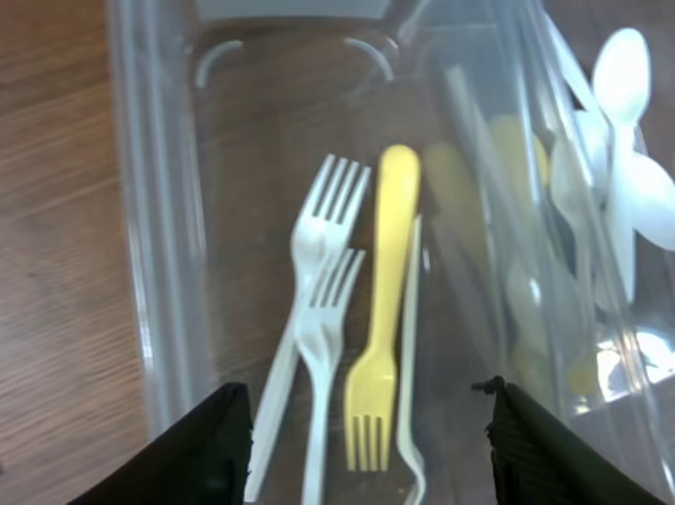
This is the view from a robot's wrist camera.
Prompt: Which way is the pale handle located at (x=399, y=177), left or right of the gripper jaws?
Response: right

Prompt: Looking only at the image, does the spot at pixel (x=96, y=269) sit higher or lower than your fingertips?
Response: higher

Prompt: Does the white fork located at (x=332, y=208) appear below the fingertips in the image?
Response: no

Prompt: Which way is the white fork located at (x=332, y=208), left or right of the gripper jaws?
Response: left

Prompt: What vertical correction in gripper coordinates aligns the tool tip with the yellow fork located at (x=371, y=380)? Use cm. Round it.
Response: 11 cm down

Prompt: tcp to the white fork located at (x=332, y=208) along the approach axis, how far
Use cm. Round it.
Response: 16 cm

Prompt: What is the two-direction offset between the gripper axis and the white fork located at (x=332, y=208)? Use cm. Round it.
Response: 2 cm left, 3 cm down

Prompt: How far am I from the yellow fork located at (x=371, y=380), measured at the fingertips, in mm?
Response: 160 mm

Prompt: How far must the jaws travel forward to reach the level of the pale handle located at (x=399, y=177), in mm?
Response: 174 mm

